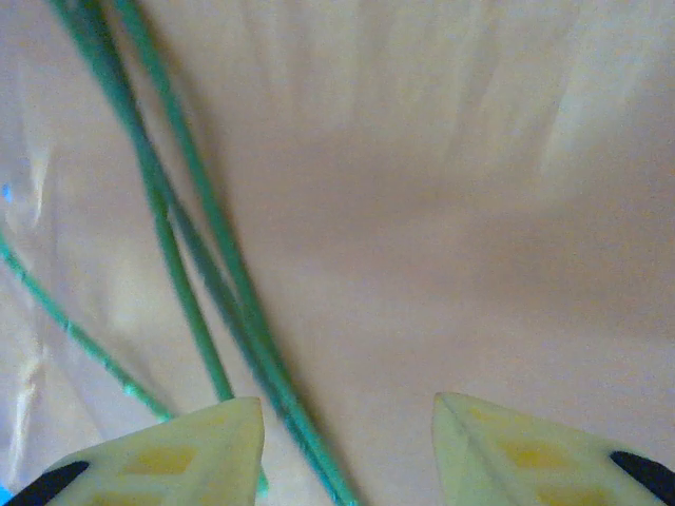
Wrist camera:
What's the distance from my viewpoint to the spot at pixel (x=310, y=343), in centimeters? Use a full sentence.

Seen from the camera, the spot at pixel (x=310, y=343) lies at a depth of 14.3 cm.

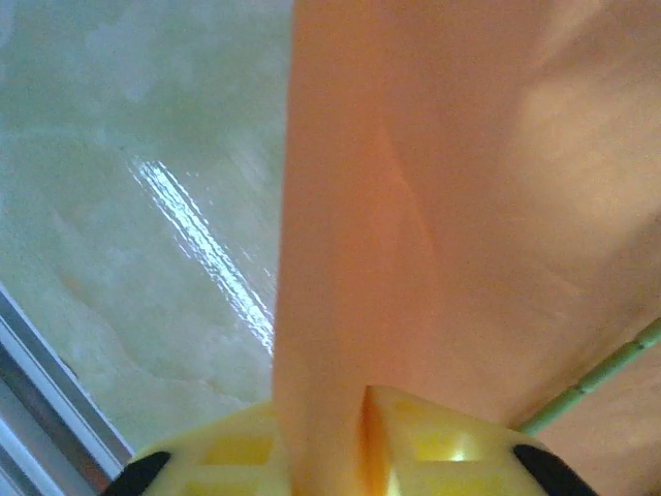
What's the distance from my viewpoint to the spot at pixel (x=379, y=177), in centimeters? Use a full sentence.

Seen from the camera, the spot at pixel (x=379, y=177) lies at a depth of 12.7 cm.

